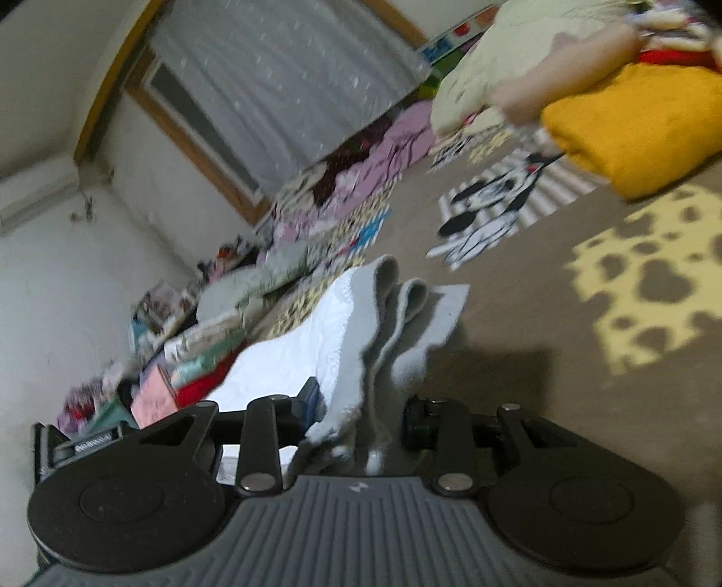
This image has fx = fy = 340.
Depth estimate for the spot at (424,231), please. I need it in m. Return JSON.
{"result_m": 0.510}
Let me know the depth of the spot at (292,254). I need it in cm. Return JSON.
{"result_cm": 104.0}
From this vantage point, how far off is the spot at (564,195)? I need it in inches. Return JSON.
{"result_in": 11.2}
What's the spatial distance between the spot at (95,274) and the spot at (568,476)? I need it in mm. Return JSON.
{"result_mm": 2412}
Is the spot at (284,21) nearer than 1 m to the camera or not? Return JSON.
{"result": false}
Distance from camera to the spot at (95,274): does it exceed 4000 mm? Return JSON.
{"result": false}
